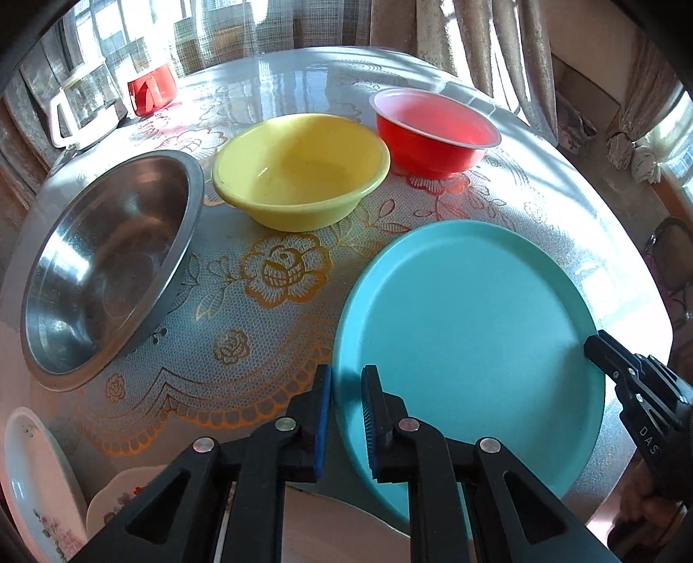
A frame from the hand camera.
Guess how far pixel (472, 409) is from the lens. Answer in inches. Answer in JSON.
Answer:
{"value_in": 4.9}
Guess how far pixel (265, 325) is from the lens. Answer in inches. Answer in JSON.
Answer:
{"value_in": 5.6}
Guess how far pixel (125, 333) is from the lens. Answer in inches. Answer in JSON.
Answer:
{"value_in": 3.2}
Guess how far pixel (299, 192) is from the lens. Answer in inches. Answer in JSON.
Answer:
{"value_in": 7.2}
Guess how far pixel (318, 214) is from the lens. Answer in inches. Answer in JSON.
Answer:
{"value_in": 5.5}
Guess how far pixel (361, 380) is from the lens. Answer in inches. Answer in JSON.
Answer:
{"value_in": 4.6}
